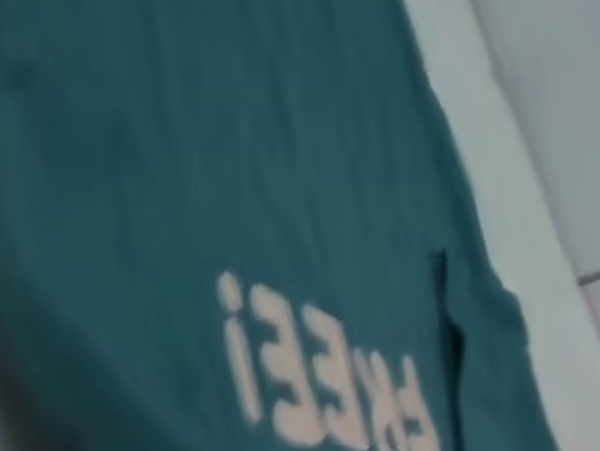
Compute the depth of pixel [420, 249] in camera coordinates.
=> 59.7 centimetres
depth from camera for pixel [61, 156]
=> 31.6 centimetres
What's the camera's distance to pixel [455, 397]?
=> 54.5 centimetres
